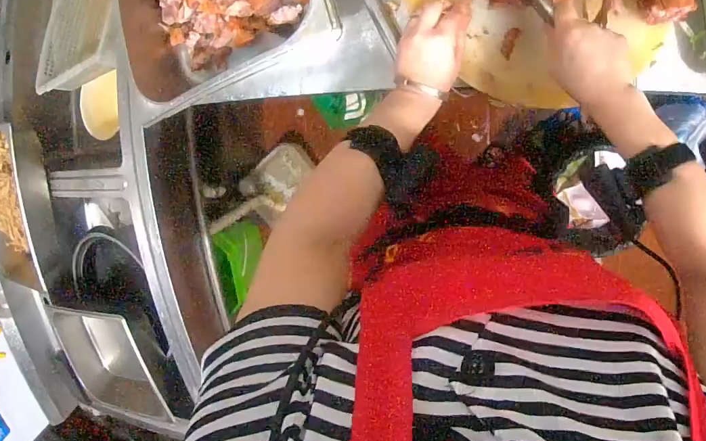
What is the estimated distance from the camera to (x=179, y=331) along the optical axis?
0.667m

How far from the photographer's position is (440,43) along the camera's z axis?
1.292 feet

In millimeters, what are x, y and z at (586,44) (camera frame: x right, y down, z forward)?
(205, -160, 307)

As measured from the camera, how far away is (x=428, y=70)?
406 millimetres

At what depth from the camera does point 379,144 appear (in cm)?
38.8

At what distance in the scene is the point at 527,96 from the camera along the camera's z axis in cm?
45.0

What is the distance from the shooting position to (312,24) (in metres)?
0.353

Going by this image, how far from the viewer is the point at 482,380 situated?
0.625ft

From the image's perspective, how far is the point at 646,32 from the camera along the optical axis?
41.4cm

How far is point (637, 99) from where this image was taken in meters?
0.291

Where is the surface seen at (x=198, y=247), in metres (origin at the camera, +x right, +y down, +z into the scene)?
(-0.339, 0.064, 0.861)

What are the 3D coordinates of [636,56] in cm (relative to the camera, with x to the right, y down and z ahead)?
(37.1, -22.1, 43.1)
